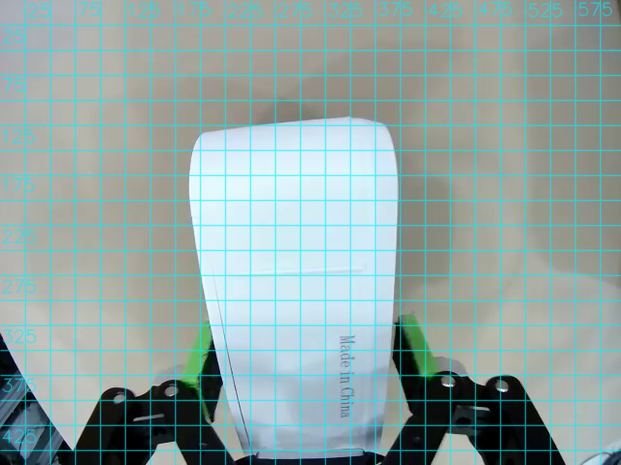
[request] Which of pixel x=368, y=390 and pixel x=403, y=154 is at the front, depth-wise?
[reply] Pixel x=368, y=390
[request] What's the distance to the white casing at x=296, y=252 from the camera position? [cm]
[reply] 8.0 cm
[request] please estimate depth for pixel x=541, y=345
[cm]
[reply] 17.9 cm
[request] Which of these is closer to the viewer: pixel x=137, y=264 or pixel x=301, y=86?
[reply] Pixel x=301, y=86
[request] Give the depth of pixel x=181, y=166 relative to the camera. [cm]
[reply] 14.0 cm
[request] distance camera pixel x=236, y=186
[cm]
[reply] 7.7 cm
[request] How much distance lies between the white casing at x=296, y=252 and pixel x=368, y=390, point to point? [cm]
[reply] 4.7 cm
